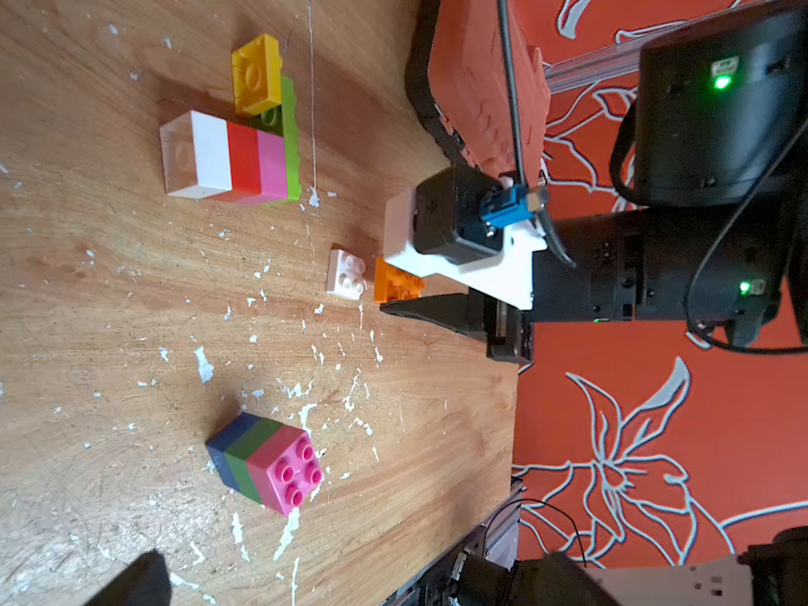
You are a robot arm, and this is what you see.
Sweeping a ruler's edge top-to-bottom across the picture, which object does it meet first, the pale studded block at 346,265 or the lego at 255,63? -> The lego
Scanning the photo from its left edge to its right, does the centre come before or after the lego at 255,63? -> After
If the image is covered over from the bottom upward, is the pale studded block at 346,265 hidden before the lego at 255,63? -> Yes
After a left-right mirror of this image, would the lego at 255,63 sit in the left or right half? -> Right
